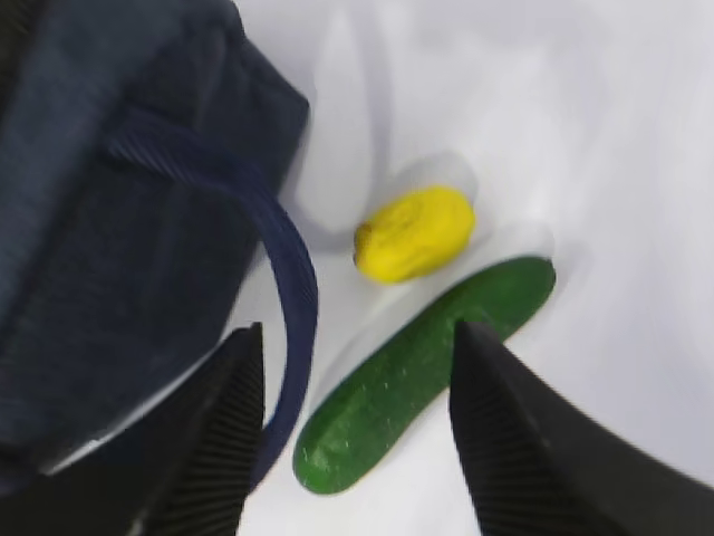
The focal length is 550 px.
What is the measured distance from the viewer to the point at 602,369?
31.5cm

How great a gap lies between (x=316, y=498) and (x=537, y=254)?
19.7 cm

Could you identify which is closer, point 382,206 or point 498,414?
point 498,414

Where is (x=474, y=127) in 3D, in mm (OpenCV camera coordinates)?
(74, -77, 351)

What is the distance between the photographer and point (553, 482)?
0.216 ft

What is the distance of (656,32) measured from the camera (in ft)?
1.119

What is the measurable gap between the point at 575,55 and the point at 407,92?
10.7 centimetres

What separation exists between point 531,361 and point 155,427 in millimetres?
273

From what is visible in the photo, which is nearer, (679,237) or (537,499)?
(537,499)

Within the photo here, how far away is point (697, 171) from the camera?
0.325m

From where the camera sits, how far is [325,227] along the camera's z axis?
0.348 meters

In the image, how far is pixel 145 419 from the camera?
3.25 inches

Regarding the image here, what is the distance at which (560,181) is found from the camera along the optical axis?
13.28 inches

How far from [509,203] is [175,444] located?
0.965 feet

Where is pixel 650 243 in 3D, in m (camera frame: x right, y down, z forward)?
(0.171, -0.002, 0.323)

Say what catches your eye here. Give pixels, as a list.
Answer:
- cucumber (430, 369)

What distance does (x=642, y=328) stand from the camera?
31.6 centimetres

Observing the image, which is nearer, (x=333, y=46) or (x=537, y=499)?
(x=537, y=499)
